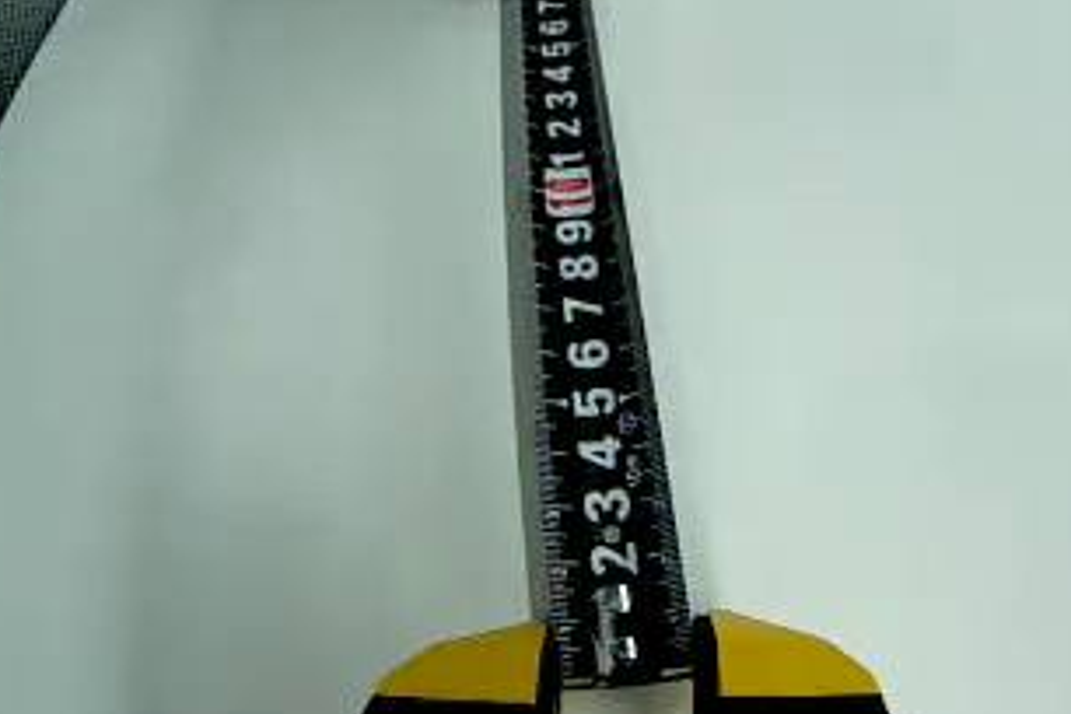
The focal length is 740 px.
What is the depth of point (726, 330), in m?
0.16
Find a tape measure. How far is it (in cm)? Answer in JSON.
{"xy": [614, 607], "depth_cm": 11.6}
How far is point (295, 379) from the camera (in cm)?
15.4
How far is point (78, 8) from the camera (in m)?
0.24
